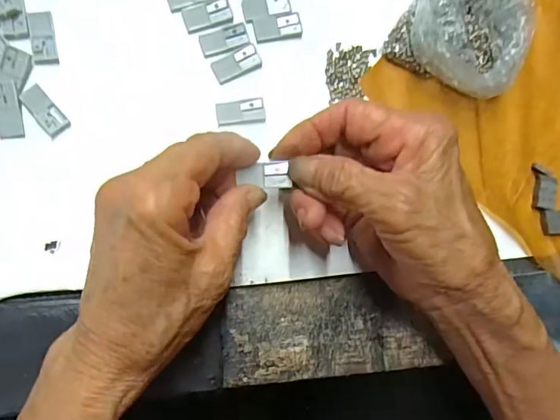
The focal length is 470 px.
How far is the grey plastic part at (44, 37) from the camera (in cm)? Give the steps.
Endpoints: (38, 12), (46, 64)
Real span ≈ 2.8 cm
Apparent span = √((46 - 38)² + (64 - 12)²) = 53 px
Distance from the camera = focal length × real span / apparent span = 470 × 2.8 / 53 = 24.8 cm
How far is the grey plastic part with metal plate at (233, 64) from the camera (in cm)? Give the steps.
Endpoints: (214, 75), (258, 53)
Real span ≈ 2.8 cm
Apparent span = √((258 - 214)² + (75 - 53)²) = 49 px
Distance from the camera = focal length × real span / apparent span = 470 × 2.8 / 49 = 26.9 cm
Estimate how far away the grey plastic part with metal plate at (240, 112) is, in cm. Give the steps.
Endpoints: (216, 114), (264, 109)
Real span ≈ 2.8 cm
Apparent span = √((264 - 216)² + (114 - 109)²) = 48 px
Distance from the camera = focal length × real span / apparent span = 470 × 2.8 / 48 = 27.4 cm
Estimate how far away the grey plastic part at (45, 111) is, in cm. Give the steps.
Endpoints: (25, 90), (62, 131)
Real span ≈ 3.0 cm
Apparent span = √((62 - 25)² + (131 - 90)²) = 55 px
Distance from the camera = focal length × real span / apparent span = 470 × 3.0 / 55 = 25.6 cm
